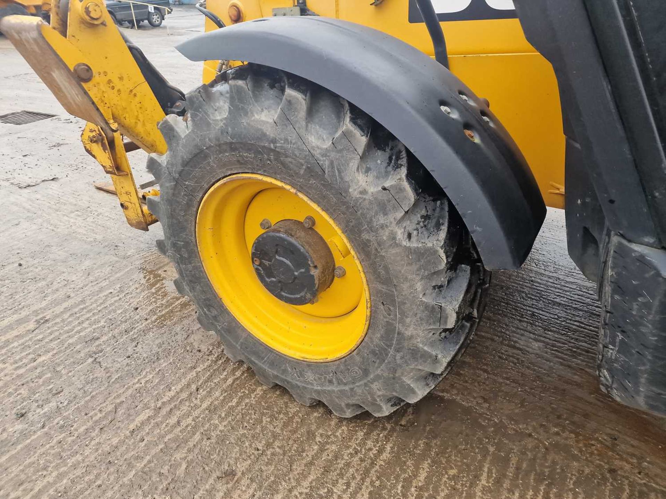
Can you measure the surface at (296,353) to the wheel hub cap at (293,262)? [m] 0.30
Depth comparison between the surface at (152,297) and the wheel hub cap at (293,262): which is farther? surface at (152,297)
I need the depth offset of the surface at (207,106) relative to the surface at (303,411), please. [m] -0.34
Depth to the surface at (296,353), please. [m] 1.87
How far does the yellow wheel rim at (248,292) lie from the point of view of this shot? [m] 2.01
